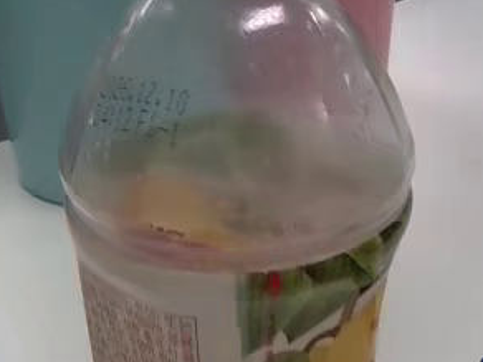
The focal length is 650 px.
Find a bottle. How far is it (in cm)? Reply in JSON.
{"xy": [239, 200], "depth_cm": 10.0}
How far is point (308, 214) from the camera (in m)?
0.103
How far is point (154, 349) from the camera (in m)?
0.117
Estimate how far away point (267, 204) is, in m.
0.101
